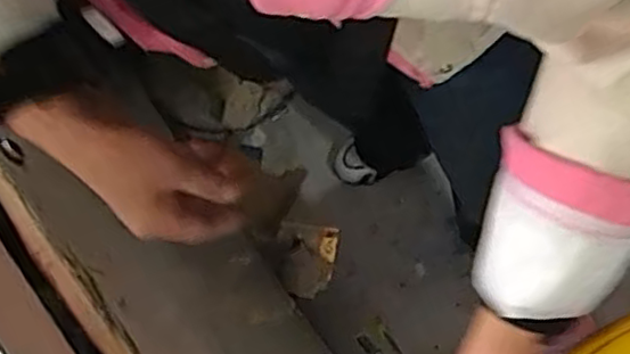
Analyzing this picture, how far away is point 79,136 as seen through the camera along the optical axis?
17.98 inches

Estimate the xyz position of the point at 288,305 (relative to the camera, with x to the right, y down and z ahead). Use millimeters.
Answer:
(-43, 246, 1346)

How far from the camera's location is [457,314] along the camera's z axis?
1.29 metres

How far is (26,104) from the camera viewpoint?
1.476ft

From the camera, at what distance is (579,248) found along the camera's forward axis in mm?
358

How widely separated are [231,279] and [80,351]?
80.9cm

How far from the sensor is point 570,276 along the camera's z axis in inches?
14.38

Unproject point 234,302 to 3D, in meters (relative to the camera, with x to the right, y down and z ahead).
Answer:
(-0.139, 0.234, 1.328)

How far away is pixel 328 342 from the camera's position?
4.338 feet

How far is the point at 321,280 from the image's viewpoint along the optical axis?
1.37m

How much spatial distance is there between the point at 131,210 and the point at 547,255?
10.51 inches

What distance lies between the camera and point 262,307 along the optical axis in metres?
1.33

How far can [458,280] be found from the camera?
1.30 meters

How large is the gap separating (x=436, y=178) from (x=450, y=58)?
2.721 feet

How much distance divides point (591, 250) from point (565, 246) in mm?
18

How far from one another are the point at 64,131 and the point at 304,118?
39.68 inches

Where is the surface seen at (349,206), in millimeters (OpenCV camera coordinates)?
(74, 61, 1403)

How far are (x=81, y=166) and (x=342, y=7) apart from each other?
0.24m
